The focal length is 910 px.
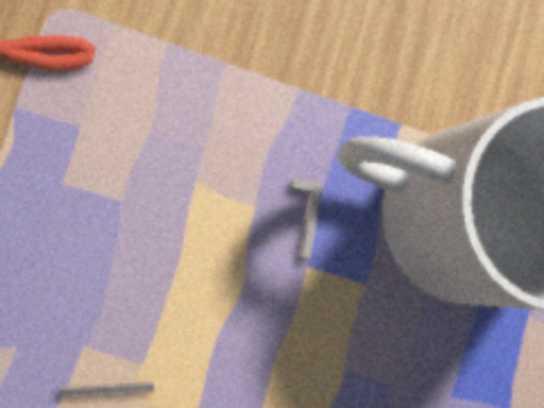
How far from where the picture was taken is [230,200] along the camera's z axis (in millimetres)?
390

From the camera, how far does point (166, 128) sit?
0.385 m

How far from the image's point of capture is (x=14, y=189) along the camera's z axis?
1.203 ft

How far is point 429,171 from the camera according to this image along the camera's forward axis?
13.43 inches

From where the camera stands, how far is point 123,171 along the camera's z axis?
379 mm

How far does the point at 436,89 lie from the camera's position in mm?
419

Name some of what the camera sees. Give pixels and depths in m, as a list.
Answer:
- mug (529, 205): 0.421 m
- hex key (311, 214): 0.394 m
